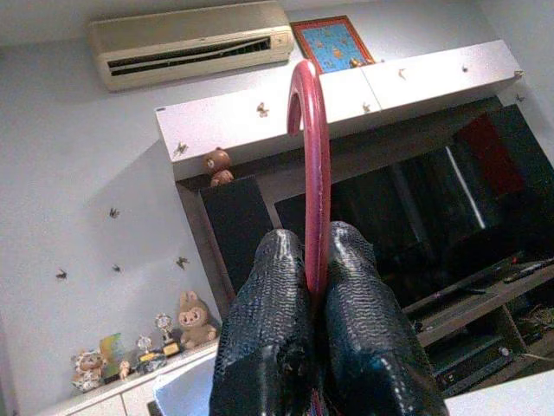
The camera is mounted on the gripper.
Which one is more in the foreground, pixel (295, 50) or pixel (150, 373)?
It looks like pixel (150, 373) is nearer.
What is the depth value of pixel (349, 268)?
Pixel (349, 268) sits about 2.8 in away.
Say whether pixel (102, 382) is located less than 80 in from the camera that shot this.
yes
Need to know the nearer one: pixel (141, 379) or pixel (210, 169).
That's pixel (141, 379).
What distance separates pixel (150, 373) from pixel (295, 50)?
About 64.5 in.
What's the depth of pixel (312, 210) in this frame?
Pixel (312, 210) sits about 2.6 in away.
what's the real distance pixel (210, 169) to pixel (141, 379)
roughly 28.1 in
